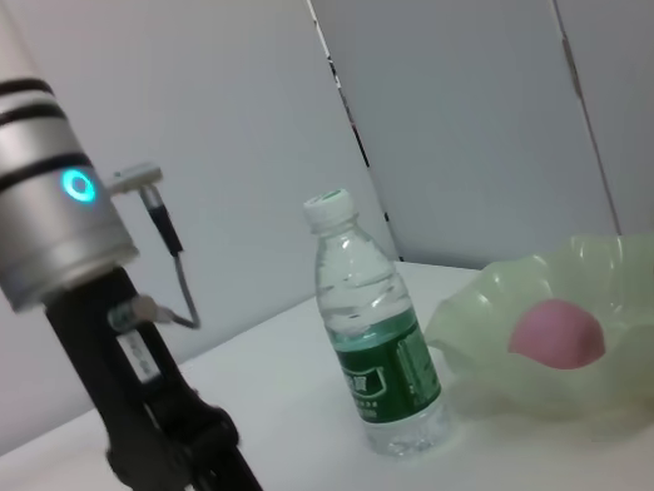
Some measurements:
In the depth comparison of pixel 246,391 and pixel 197,125, the closer one is pixel 246,391.
In this image, the depth of pixel 619,444 is roughly 428 mm.
Seen from the camera, pixel 303,440 lies at a depth of 575 mm.
The camera's distance to pixel 80,289 comes out to 340 mm.
Pixel 4,263 appears at a camera distance of 326 mm.
Pixel 237,203 sits 905 mm from the camera.
A straight line from pixel 4,263 to pixel 197,125 would be 572 mm long.
